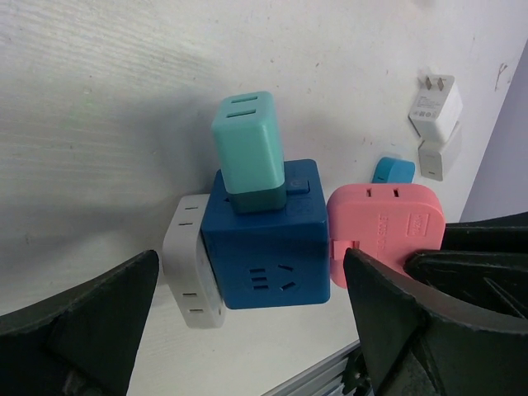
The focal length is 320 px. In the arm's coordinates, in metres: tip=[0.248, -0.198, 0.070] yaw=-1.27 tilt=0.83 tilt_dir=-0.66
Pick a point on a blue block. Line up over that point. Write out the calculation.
Blue block: pixel (268, 256)
Where the gripper would land: (250, 252)
Gap right in the image ≈ 0.007 m
Gap up in the image ≈ -0.003 m
Image right, in the arm's axes = (cos(yaw), sin(yaw)) = (cos(-1.27), sin(-1.27)) = (0.296, -0.955)
Image up, in the arm's axes = (-sin(yaw), cos(yaw)) = (0.955, 0.296)
Move = gap right · image right + gap up · image up = 0.007 · (0.296, -0.955) + (-0.003) · (0.955, 0.296) = (-0.001, -0.008) m
Goal = tip + move = (0.248, -0.198) + (-0.001, -0.008) = (0.247, -0.206) m
Distance to move = √((-0.001)² + (-0.008)²) = 0.008 m
Lined up before the move (within 0.02 m)? 0.008 < 0.02, so yes
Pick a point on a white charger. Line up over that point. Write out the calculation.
White charger: pixel (186, 264)
Where the gripper would land: (250, 252)
Gap right in the image ≈ -0.027 m
Gap up in the image ≈ -0.001 m
Image right, in the arm's axes = (cos(yaw), sin(yaw)) = (cos(-1.27), sin(-1.27)) = (0.296, -0.955)
Image up, in the arm's axes = (-sin(yaw), cos(yaw)) = (0.955, 0.296)
Move = gap right · image right + gap up · image up = -0.027 · (0.296, -0.955) + (-0.001) · (0.955, 0.296) = (-0.009, 0.025) m
Goal = tip + move = (0.248, -0.198) + (-0.009, 0.025) = (0.239, -0.173) m
Distance to move = √((-0.009)² + 0.025²) = 0.027 m
Lined up before the move (within 0.02 m)? 0.027 ≥ 0.02, so no
